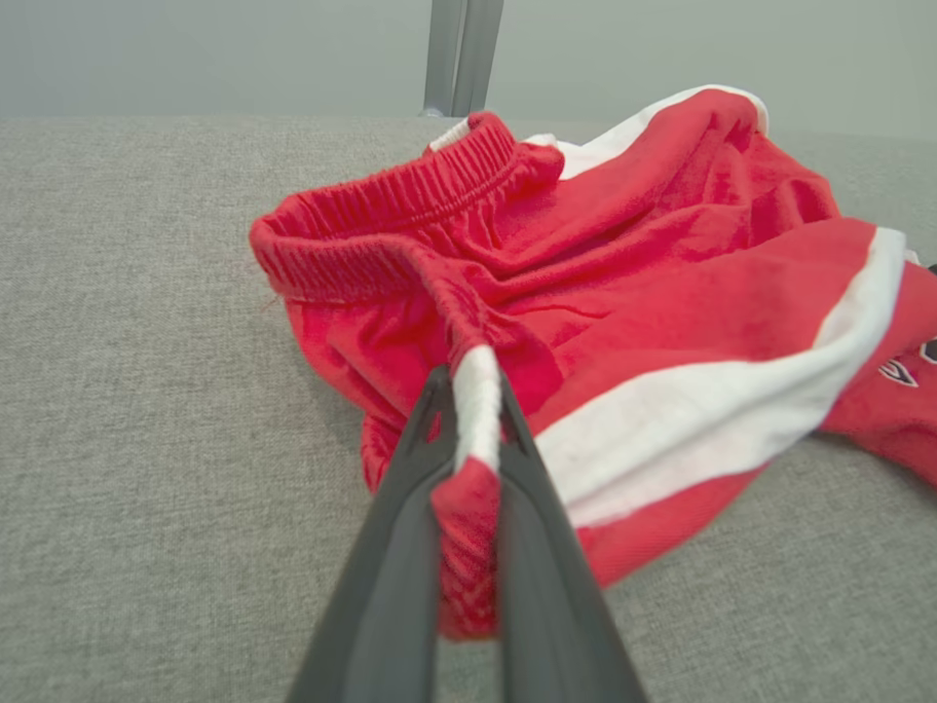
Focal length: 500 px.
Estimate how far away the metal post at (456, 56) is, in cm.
57.0
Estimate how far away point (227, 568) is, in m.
0.116
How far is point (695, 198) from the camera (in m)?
0.212
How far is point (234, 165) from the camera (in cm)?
22.8
